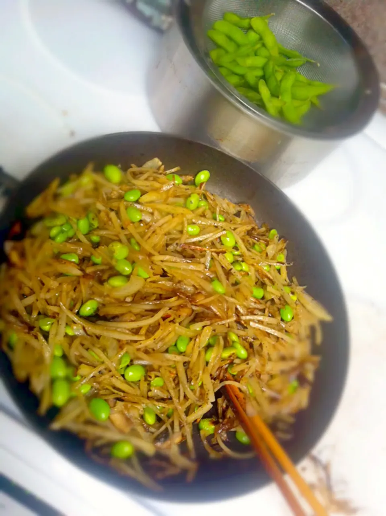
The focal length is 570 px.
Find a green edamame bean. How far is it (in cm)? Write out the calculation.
Position in the image: (310, 90)
Opposite edges: (292, 93), (334, 86)
Size in pixels = √((334 − 292)² + (93 − 86)²) = 43 px
Real size ≈ 4.5 cm
Depth = focal length × real size ÷ size in pixels = 570 × 4.5 ÷ 43 = 59.7 cm
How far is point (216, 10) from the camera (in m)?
0.617
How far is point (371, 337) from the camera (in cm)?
59.3
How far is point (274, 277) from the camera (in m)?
0.571
